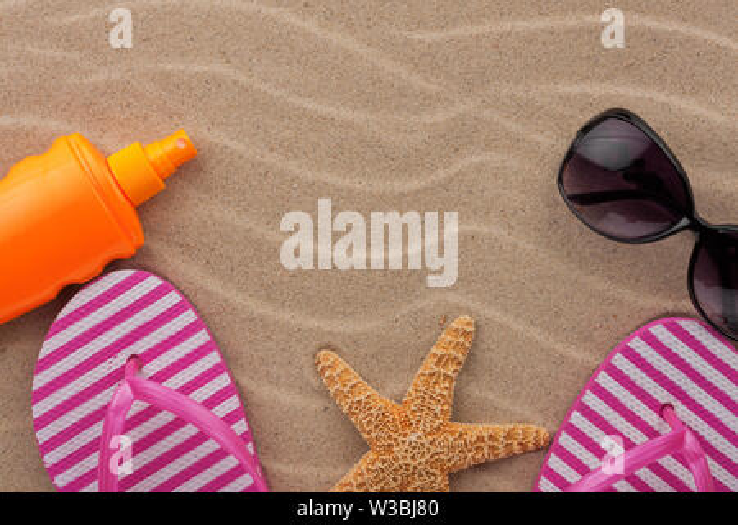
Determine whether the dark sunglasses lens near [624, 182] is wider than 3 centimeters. yep
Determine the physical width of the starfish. 10 centimeters
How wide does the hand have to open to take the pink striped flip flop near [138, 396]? 10 centimeters
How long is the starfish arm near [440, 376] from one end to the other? 6 centimeters
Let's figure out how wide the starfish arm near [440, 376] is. 2 centimeters
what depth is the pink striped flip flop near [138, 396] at 38 centimeters
